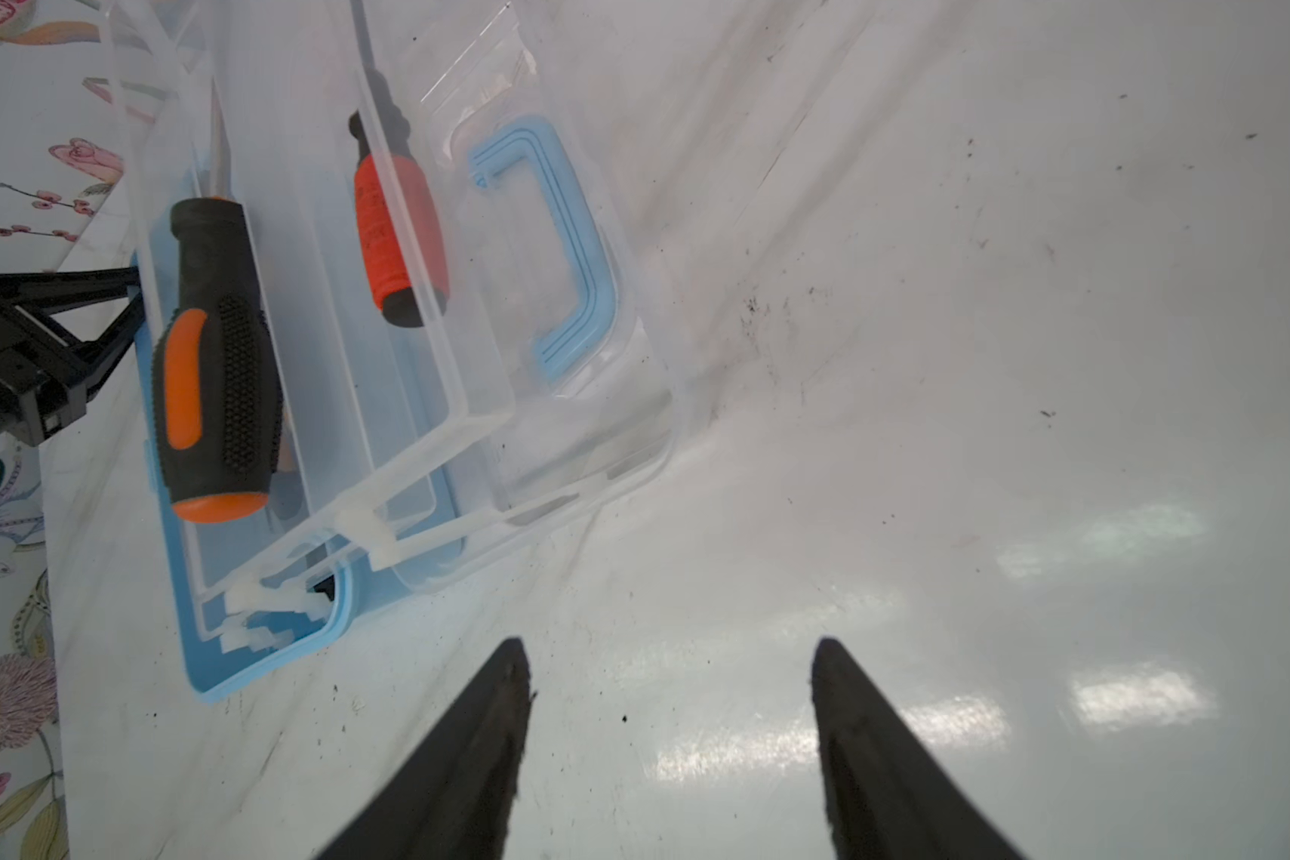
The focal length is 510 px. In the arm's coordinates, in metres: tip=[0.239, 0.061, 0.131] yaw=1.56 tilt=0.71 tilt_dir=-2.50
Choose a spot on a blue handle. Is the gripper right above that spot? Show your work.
Blue handle: at (526, 140)
Where the gripper would land: (799, 541)
Error right in the picture ≈ -0.139 m
Error up in the picture ≈ 0.186 m
Picture right, in the arm's axes = (cos(yaw), sin(yaw)) = (cos(1.56), sin(1.56)) = (0.011, 1.000)
Picture up, in the arm's axes = (-sin(yaw), cos(yaw)) = (-1.000, 0.011)
Move = error right × picture right + error up × picture up = -0.139 × (0.011, 1.000) + 0.186 × (-1.000, 0.011) = (-0.188, -0.137) m
Target = tip + move = (0.239, 0.061) + (-0.188, -0.137) = (0.051, -0.076) m
Length of the move = √((-0.188)² + (-0.137)²) = 0.233 m
Lined up (within 0.02 m)? 0.233 ≥ 0.02, so no
